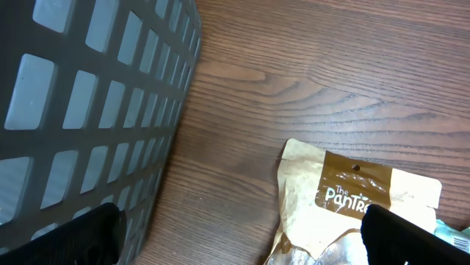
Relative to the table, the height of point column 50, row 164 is 0.191 m.
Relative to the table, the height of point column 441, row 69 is 0.000 m.
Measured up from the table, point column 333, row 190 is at 0.030 m.
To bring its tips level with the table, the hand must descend 0.187 m.
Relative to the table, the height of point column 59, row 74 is 0.199 m.
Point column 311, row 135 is 0.000 m above the table.
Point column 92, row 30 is 0.188 m above the table.
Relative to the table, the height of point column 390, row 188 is 0.020 m.
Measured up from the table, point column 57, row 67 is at 0.200 m.
